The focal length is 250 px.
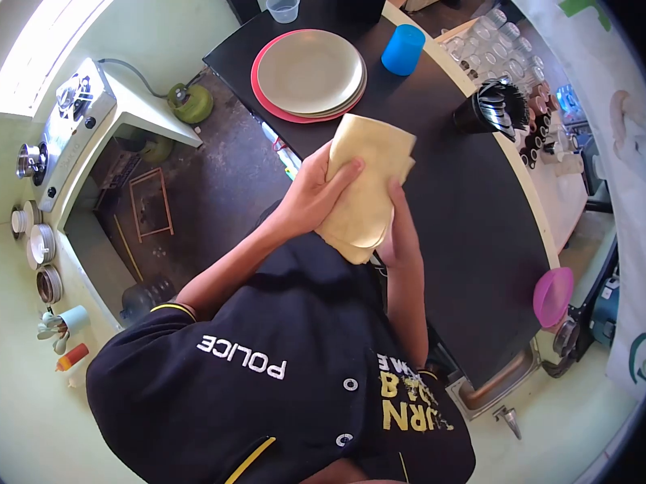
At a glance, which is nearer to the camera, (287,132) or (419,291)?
(419,291)

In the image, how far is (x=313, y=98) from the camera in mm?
384

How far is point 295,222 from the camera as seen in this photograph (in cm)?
29.8

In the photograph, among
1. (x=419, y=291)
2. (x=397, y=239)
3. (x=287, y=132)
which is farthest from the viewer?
(x=287, y=132)

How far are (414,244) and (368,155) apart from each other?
0.472 feet

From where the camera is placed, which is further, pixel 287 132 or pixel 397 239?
pixel 287 132

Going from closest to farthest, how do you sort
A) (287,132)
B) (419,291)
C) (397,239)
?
1. (397,239)
2. (419,291)
3. (287,132)

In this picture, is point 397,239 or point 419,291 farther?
point 419,291

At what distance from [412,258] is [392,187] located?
0.11 metres

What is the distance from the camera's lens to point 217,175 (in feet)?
4.81

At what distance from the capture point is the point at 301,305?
0.29 metres

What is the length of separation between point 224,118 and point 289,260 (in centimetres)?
137.6

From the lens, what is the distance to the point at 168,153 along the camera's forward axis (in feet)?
4.60

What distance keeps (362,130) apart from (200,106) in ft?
4.60

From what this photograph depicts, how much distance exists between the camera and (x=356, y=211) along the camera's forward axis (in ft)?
0.97

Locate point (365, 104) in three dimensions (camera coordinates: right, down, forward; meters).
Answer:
(0.094, -0.282, 0.452)

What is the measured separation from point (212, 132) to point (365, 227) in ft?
4.94

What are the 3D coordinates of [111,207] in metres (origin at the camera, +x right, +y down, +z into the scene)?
(-1.737, -0.294, 1.490)

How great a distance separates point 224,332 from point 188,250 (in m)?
1.67

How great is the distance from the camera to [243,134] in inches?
55.34

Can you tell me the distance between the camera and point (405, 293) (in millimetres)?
366

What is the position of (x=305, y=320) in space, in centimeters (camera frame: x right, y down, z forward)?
(-1.8, 8.5, 25.9)

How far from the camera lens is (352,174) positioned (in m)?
0.28
